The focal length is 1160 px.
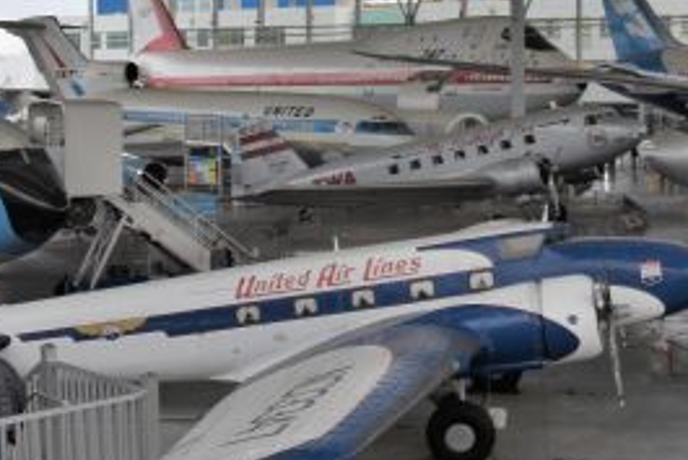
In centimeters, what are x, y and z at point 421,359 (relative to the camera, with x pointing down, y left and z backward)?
(136, -84, -1246)

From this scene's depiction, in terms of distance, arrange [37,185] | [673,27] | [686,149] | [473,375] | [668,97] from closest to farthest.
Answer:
1. [473,375]
2. [37,185]
3. [686,149]
4. [668,97]
5. [673,27]

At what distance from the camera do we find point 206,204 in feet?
106

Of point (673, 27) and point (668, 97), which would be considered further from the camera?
point (673, 27)

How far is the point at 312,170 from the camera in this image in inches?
1194

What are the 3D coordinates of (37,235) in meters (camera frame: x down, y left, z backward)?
(0.04, 5.64, -23.03)

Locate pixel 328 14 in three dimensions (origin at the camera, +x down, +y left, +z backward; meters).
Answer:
(-13.23, 0.95, -71.59)

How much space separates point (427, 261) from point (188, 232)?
8622mm

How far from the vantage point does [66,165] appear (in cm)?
2052

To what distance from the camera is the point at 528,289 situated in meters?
14.3

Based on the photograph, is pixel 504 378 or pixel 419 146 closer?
pixel 504 378

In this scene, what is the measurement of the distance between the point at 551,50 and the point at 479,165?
12.7 m

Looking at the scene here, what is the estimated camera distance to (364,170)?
29.6 meters

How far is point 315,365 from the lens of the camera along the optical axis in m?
12.8

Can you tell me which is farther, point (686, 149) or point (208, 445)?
point (686, 149)

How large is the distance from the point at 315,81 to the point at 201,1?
35.6 m

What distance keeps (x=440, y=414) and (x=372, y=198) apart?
16.3 meters

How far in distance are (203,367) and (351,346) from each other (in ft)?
8.55

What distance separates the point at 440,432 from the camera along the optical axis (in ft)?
44.7

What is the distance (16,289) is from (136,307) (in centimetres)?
1119

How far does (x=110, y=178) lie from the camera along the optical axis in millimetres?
20702

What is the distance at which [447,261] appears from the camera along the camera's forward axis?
1487cm

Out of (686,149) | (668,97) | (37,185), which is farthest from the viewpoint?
(668,97)
